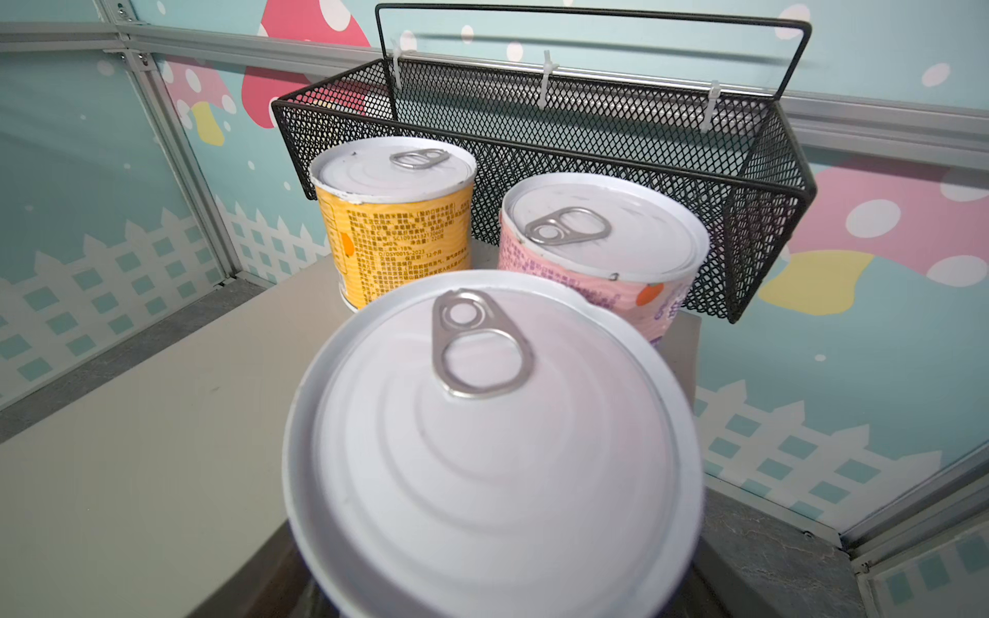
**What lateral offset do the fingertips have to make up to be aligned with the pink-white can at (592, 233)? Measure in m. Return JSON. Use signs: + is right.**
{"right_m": 0.039}

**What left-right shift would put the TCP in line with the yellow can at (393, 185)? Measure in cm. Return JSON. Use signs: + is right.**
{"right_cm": -3.8}

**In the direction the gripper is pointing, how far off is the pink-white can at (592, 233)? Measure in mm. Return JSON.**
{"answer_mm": 57}

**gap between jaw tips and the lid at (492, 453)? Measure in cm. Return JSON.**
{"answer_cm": 4.1}

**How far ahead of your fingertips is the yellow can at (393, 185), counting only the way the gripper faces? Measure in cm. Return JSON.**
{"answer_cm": 9.1}

